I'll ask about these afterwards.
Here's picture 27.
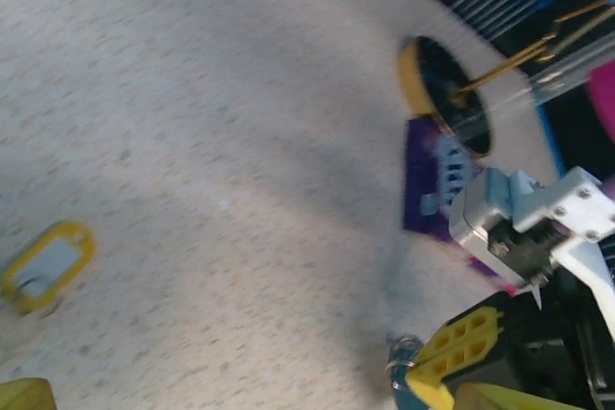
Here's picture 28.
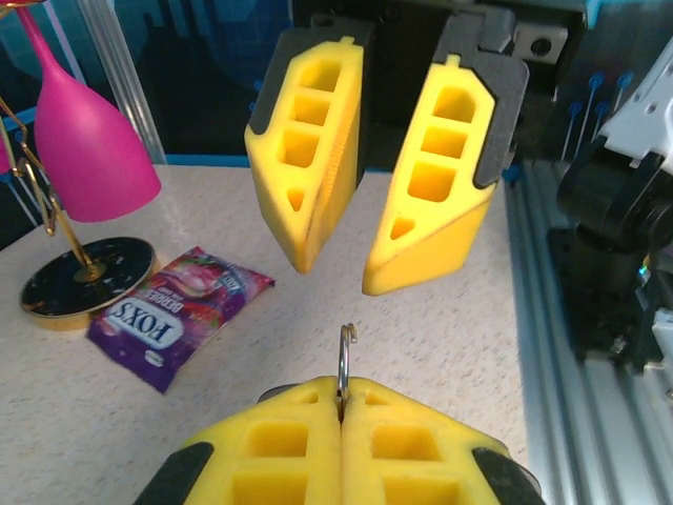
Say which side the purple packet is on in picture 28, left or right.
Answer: left
